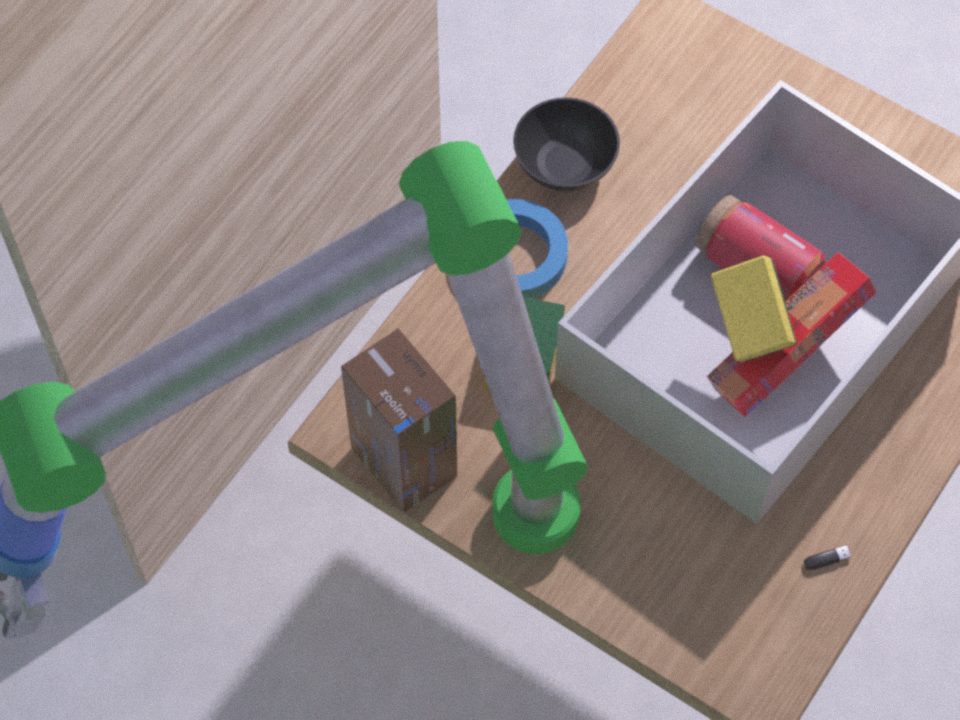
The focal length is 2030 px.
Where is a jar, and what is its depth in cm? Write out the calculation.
Pixel: (756, 238)
Endpoints: (706, 217), (805, 281)
Size in pixels = sqrt((805 - 706)^2 + (281 - 217)^2) = 118 px
Physical size: about 12.5 cm
Distance = focal length * physical size / size in pixels = 2030 * 12.5 / 118 = 215.0 cm
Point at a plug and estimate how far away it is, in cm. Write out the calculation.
Pixel: (826, 558)
Endpoints: (805, 564), (848, 551)
Size in pixels = sqrt((848 - 805)^2 + (564 - 551)^2) = 45 px
Physical size: about 4.6 cm
Distance = focal length * physical size / size in pixels = 2030 * 4.6 / 45 = 207.5 cm
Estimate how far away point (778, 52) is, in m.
2.31
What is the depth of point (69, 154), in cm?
207.5
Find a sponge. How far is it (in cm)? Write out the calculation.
Pixel: (753, 309)
Endpoints: (740, 264), (766, 354)
Size in pixels = sqrt((766 - 740)^2 + (354 - 264)^2) = 94 px
Physical size: about 9.5 cm
Distance = focal length * physical size / size in pixels = 2030 * 9.5 / 94 = 205.2 cm
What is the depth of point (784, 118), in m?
2.19
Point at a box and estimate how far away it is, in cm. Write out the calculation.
Pixel: (810, 330)
Endpoints: (724, 398), (859, 270)
Size in pixels = sqrt((859 - 724)^2 + (398 - 270)^2) = 186 px
Physical size: about 18.9 cm
Distance = focal length * physical size / size in pixels = 2030 * 18.9 / 186 = 206.3 cm
